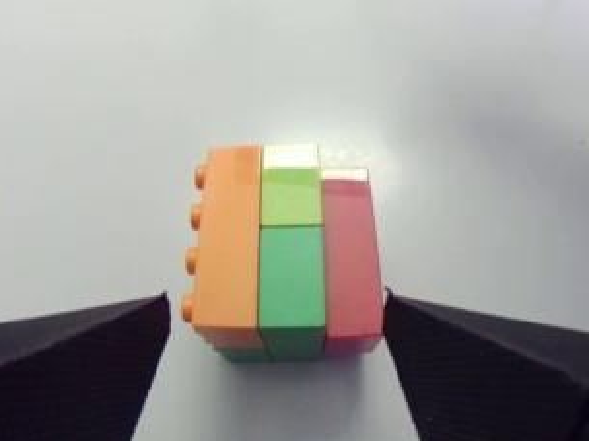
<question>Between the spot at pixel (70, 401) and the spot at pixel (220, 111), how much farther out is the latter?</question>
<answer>172 millimeters</answer>
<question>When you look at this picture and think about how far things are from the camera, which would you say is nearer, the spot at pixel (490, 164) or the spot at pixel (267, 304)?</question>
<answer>The spot at pixel (267, 304)</answer>
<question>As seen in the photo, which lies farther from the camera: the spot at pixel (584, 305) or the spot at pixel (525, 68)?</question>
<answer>The spot at pixel (525, 68)</answer>
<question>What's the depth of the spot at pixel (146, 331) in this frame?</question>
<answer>103 millimeters</answer>
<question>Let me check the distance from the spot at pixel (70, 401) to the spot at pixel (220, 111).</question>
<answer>196 millimeters</answer>
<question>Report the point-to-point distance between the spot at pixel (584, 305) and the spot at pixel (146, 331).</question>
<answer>192 millimeters</answer>
